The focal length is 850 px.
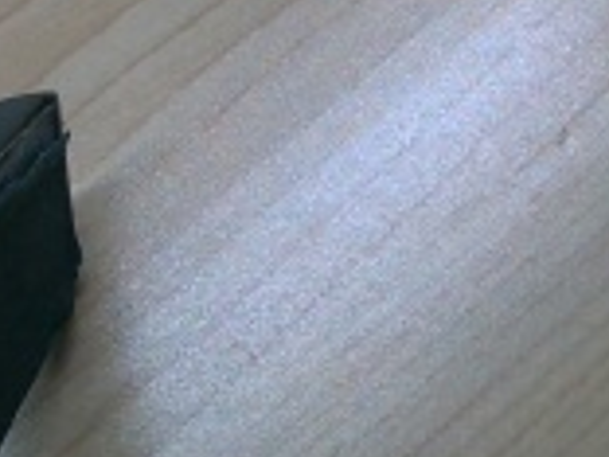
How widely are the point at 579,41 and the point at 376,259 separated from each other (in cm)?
4.4

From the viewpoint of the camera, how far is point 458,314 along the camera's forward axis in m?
0.104

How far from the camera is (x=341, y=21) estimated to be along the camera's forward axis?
11.8 centimetres

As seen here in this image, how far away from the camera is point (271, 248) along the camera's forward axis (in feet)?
0.351

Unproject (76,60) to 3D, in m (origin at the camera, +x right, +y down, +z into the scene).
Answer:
(-0.031, -0.023, 0.117)

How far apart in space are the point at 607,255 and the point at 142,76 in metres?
0.066

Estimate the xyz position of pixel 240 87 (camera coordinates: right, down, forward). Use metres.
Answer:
(-0.009, -0.019, 0.115)

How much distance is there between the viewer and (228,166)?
0.364ft

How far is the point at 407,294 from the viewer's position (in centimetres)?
10.4

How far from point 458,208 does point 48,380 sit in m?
0.054

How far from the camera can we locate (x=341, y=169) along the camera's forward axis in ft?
0.362

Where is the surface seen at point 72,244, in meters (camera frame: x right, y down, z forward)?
(-0.027, 0.002, 0.102)

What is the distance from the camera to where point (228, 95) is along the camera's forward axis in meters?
0.114

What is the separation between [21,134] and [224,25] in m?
0.042

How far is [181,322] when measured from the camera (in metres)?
0.104

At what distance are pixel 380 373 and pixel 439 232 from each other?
19 millimetres

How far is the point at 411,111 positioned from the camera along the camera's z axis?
11.3cm
